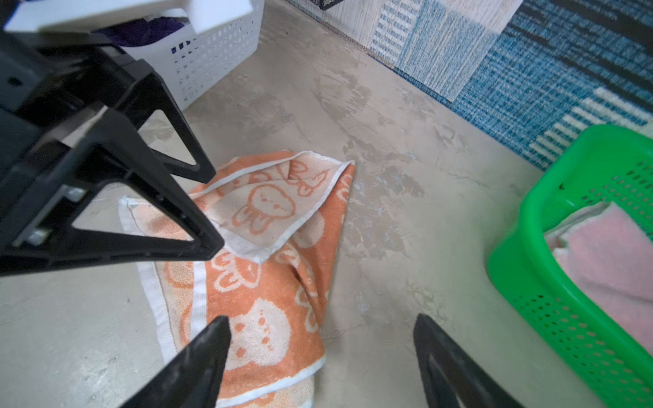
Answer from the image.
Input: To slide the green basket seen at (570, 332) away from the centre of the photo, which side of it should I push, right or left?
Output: left
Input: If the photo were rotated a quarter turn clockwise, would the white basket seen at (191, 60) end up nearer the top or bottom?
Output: top
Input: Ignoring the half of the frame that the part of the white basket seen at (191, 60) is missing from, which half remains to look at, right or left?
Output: left
